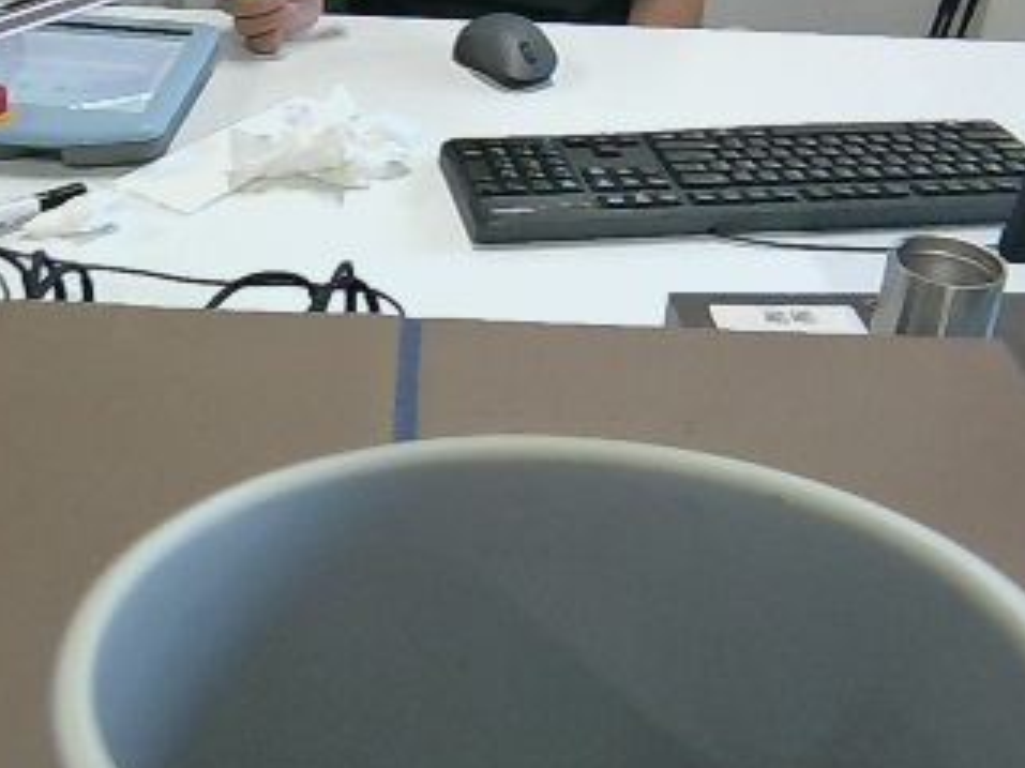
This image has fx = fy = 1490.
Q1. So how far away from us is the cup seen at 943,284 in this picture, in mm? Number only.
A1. 734

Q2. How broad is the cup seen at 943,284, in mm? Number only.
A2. 54

